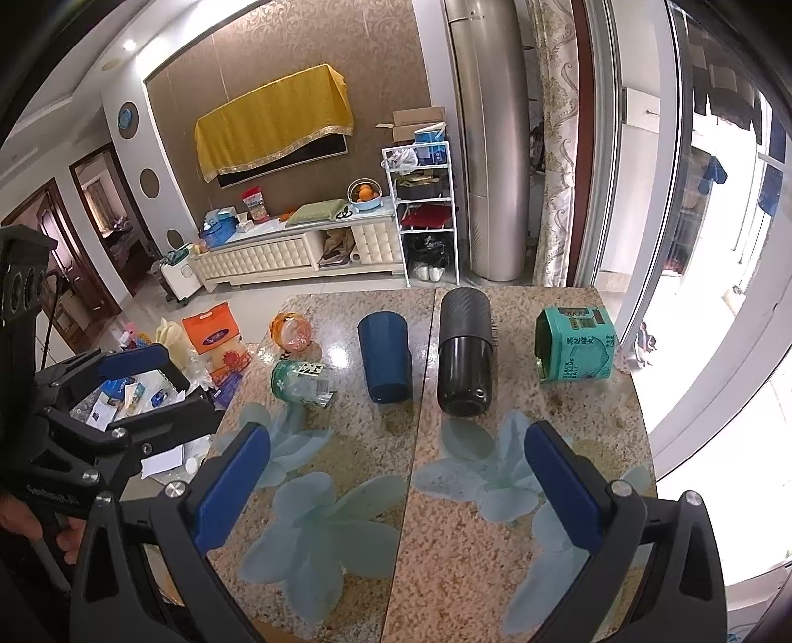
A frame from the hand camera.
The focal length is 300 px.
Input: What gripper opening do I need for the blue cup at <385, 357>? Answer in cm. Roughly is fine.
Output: Just about 7 cm.
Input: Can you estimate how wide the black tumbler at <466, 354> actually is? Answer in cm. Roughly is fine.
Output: 7 cm, roughly.
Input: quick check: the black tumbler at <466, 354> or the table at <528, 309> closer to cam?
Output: The black tumbler is nearer the lens.
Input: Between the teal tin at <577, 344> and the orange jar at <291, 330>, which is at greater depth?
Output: The orange jar is further.
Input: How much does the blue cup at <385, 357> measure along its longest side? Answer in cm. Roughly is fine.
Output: About 13 cm.
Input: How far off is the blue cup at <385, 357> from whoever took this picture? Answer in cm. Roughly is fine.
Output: Depth: 40 cm.
